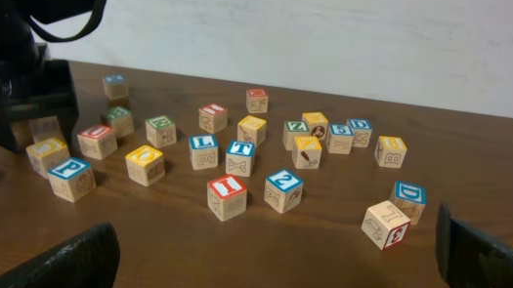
Distance from the fingertips to the cube seen at (387, 222): 233 mm.
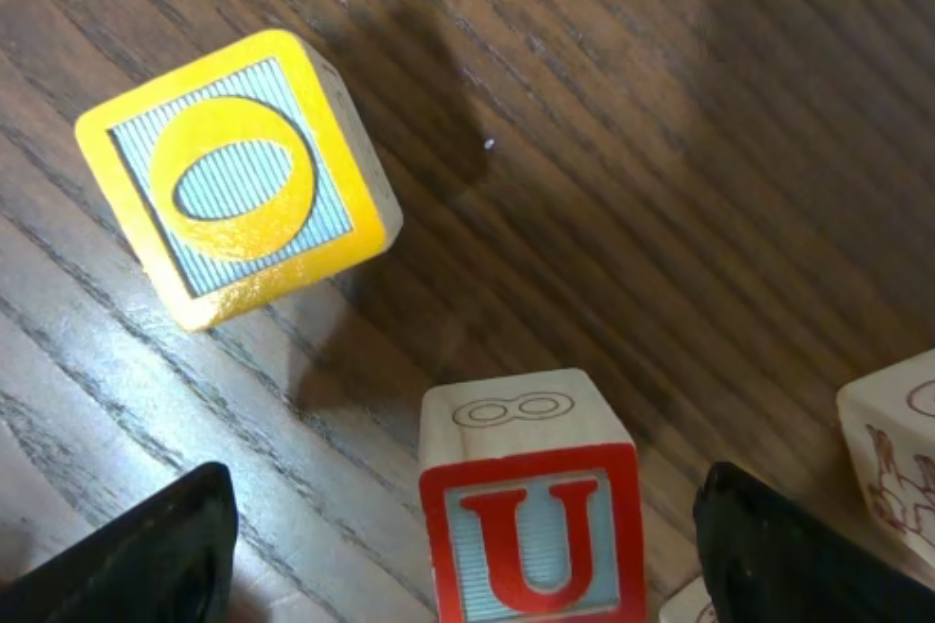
Distance from the fingertips to the cube seen at (235, 165): 58 mm.
